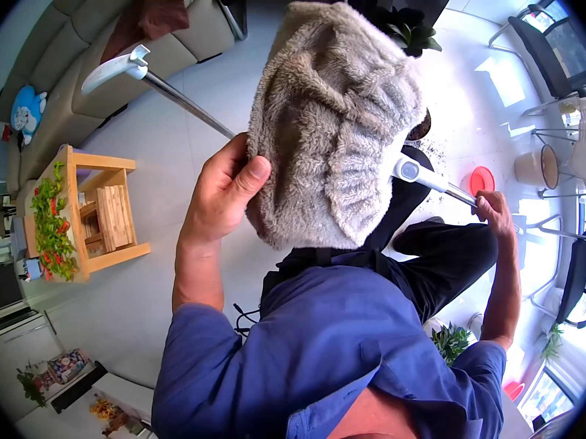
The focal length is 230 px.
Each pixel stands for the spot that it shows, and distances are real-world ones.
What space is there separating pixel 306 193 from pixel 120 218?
1098mm

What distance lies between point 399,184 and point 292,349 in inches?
12.40

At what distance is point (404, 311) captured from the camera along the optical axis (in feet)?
1.05

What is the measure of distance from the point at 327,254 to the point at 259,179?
31.3 centimetres

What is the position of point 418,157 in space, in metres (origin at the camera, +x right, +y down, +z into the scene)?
(0.282, -0.138, 0.433)

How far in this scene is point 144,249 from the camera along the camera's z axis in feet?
2.91

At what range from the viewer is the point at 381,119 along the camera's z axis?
0.19 meters

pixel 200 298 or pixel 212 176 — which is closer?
pixel 212 176

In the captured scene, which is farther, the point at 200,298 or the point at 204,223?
the point at 200,298

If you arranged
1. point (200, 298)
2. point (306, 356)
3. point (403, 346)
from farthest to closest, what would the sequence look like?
point (200, 298) → point (403, 346) → point (306, 356)

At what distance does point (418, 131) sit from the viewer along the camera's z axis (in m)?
0.77

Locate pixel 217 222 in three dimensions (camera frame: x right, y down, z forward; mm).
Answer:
(-72, 3, 207)

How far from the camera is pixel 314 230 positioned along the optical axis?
0.24 m

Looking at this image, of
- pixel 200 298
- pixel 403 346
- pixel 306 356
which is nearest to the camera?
pixel 306 356

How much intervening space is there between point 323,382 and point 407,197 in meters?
0.36

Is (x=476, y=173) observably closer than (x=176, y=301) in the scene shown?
No

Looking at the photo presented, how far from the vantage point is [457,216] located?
2.702 ft

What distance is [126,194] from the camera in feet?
3.03

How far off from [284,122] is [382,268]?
1.286 feet

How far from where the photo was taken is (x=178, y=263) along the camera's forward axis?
0.27 metres

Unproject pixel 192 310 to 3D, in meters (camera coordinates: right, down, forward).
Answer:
(-0.143, 0.132, 0.282)

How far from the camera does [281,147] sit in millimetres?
197

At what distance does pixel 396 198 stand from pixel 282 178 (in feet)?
0.91
